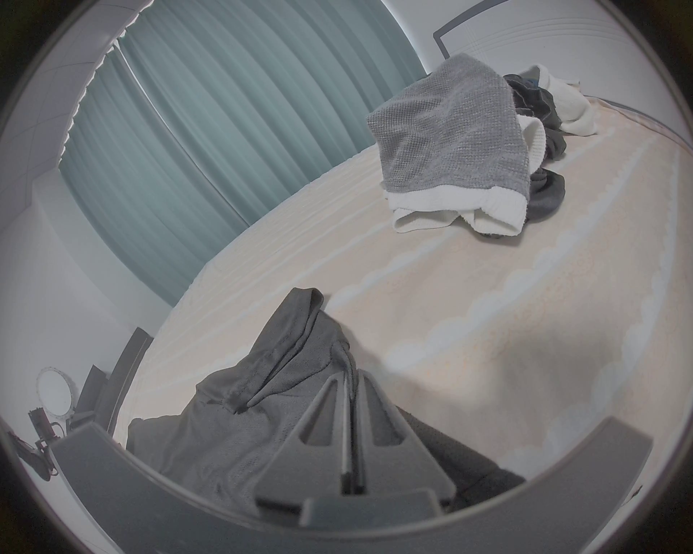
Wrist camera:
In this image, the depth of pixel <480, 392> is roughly 0.068 m.
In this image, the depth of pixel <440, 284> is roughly 0.123 m.
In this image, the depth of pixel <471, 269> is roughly 0.116 m.
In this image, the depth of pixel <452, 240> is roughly 0.143 m.
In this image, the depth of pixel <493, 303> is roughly 0.092 m.
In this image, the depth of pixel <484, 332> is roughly 0.086 m.
